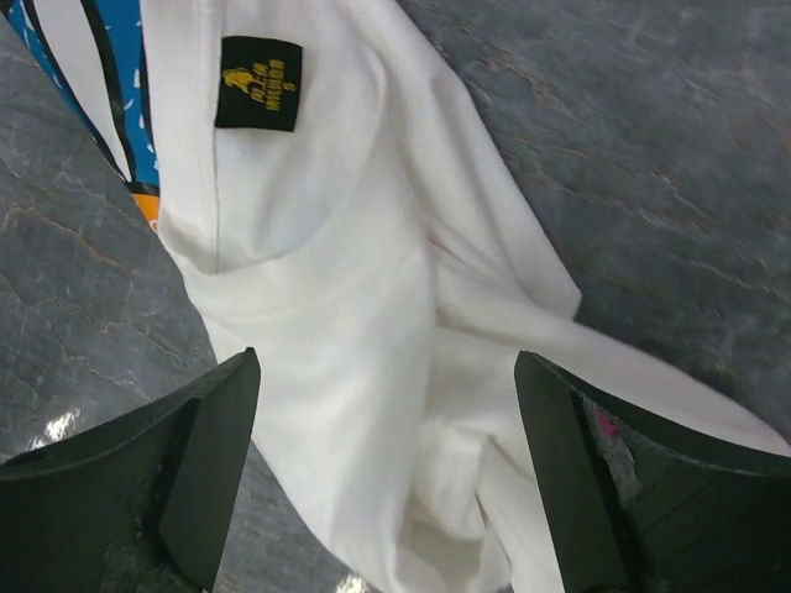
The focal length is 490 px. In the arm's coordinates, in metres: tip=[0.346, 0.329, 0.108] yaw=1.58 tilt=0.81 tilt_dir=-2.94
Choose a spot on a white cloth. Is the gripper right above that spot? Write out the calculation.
White cloth: at (366, 246)
Going straight down, the gripper lands at: (414, 338)
Error right in the image ~ -0.020 m
Error up in the image ~ 0.038 m
Image right, in the arm's axes = (cos(yaw), sin(yaw)) = (cos(1.58), sin(1.58)) = (-0.009, 1.000)
Image up, in the arm's axes = (-sin(yaw), cos(yaw)) = (-1.000, -0.009)
Move = error right * image right + error up * image up = -0.020 * (-0.009, 1.000) + 0.038 * (-1.000, -0.009) = (-0.038, -0.020) m
Goal = tip + move = (0.346, 0.329) + (-0.038, -0.020) = (0.308, 0.309) m
Distance to move = sqrt((-0.038)**2 + (-0.020)**2) = 0.043 m
Lined up (within 0.02 m)? 0.043 >= 0.02, so no
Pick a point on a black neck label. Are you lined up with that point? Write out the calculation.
Black neck label: at (262, 68)
Going straight down, the gripper lands at: (414, 338)
Error right in the image ~ -0.058 m
Error up in the image ~ 0.109 m
Image right, in the arm's axes = (cos(yaw), sin(yaw)) = (cos(1.58), sin(1.58)) = (-0.009, 1.000)
Image up, in the arm's axes = (-sin(yaw), cos(yaw)) = (-1.000, -0.009)
Move = error right * image right + error up * image up = -0.058 * (-0.009, 1.000) + 0.109 * (-1.000, -0.009) = (-0.108, -0.059) m
Goal = tip + move = (0.346, 0.329) + (-0.108, -0.059) = (0.238, 0.270) m
Distance to move = sqrt((-0.108)**2 + (-0.059)**2) = 0.123 m
Lined up (within 0.02 m)? 0.123 >= 0.02, so no
